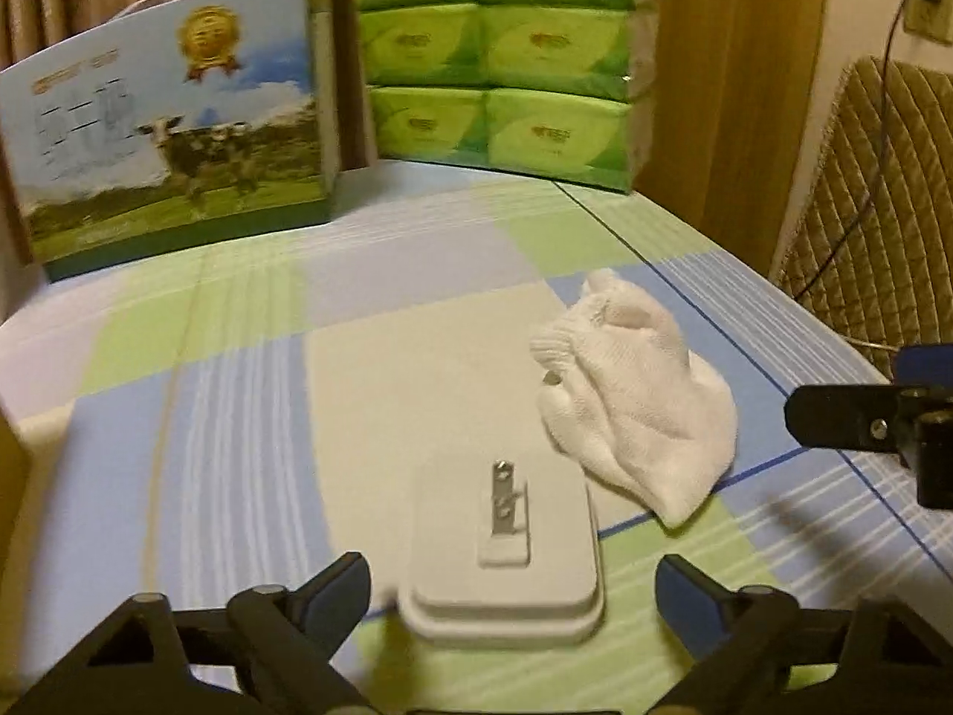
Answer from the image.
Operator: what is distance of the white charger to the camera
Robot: 157 millimeters.
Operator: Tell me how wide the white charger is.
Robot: 56 millimeters.
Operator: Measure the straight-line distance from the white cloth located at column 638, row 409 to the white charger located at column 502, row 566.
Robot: 79 millimeters.
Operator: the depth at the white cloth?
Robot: 198 millimeters.
